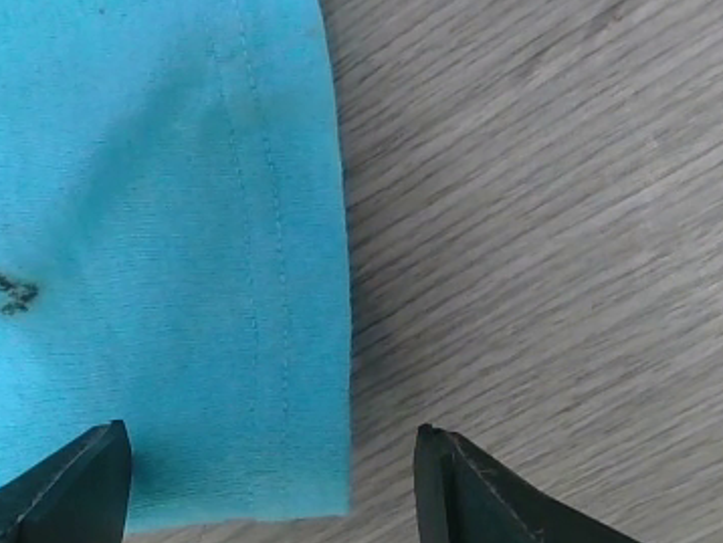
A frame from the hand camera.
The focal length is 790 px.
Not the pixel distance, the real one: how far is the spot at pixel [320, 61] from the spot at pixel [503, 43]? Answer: ~32 mm
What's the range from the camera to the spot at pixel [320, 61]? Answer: ~143 mm
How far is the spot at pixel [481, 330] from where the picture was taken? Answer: ~157 mm
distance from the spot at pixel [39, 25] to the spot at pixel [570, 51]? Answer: ~93 mm
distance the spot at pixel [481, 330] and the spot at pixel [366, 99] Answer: ~49 mm
